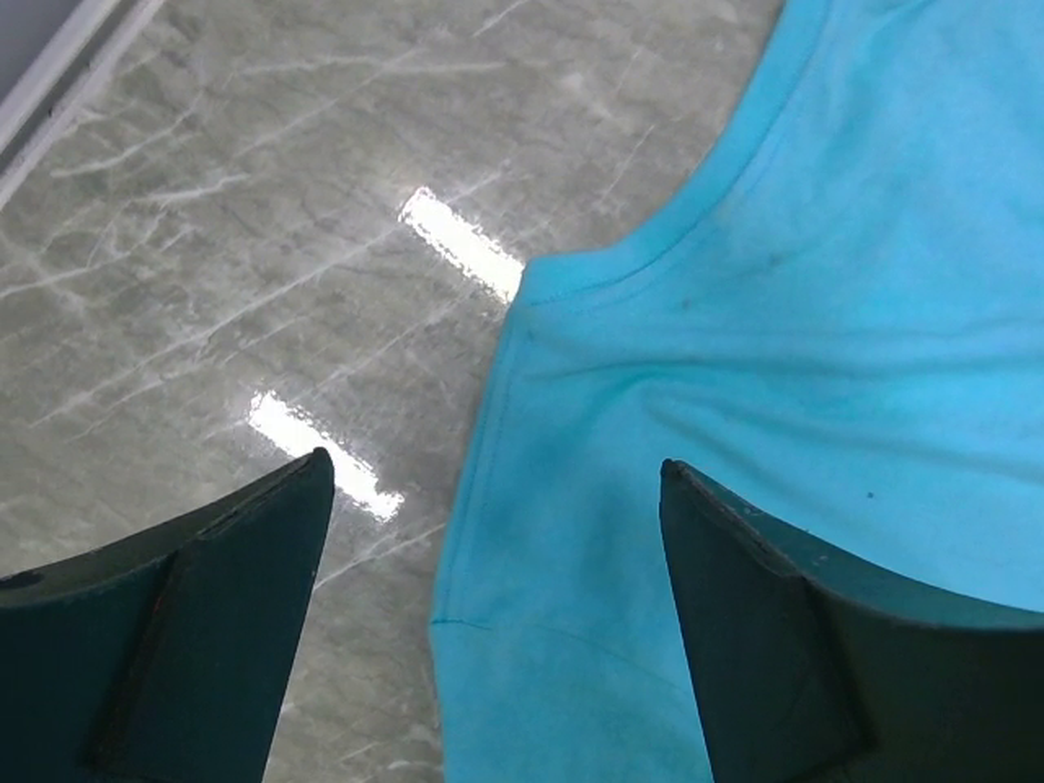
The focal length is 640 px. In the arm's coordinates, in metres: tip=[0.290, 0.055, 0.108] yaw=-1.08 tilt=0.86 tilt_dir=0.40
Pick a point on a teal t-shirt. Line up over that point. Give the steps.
Teal t-shirt: at (818, 330)
Where the gripper would land: (480, 436)
Error right in the image: about 0.131 m
Error up in the image: about 0.041 m
Image right, in the arm's axes = (cos(yaw), sin(yaw)) = (cos(-1.08), sin(-1.08)) = (0.471, -0.882)
Image up, in the arm's axes = (-sin(yaw), cos(yaw)) = (0.882, 0.471)
Move = error right * image right + error up * image up = 0.131 * (0.471, -0.882) + 0.041 * (0.882, 0.471) = (0.098, -0.096) m
Goal = tip + move = (0.290, 0.055) + (0.098, -0.096) = (0.388, -0.041) m
Length of the move = sqrt(0.098^2 + (-0.096)^2) = 0.137 m
Lined up to begin with (within 0.02 m)? 0.137 >= 0.02, so no
